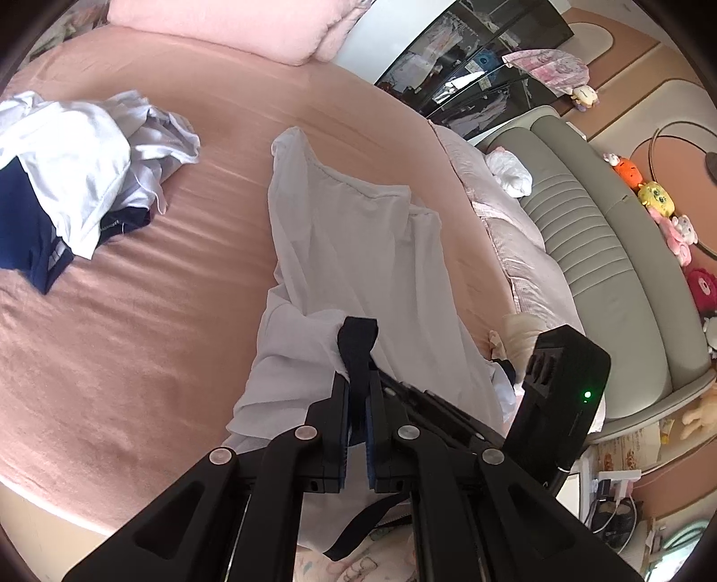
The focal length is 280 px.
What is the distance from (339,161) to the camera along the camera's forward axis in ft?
1.408

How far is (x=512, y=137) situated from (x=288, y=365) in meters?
1.612

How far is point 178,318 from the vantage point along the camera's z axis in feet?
0.606

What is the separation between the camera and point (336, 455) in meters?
0.072

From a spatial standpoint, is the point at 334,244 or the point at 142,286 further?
the point at 334,244

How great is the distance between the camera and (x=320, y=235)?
0.959 feet

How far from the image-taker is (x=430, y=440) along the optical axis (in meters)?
0.075

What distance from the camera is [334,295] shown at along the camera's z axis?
0.874 feet

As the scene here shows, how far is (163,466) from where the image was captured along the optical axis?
5.05 inches

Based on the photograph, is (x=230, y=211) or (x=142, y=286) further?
(x=230, y=211)

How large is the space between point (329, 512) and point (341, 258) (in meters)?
0.252

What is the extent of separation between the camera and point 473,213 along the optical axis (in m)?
0.734

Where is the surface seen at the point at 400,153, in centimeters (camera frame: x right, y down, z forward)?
(11.6, -38.8, 61.7)

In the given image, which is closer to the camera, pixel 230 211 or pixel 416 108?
pixel 230 211

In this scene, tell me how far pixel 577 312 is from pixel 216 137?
1.115 m

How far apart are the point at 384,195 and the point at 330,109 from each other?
332 mm

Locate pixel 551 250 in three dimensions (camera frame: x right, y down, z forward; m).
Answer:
(0.785, -0.219, 0.879)

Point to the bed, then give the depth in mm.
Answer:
(135, 314), 163 mm
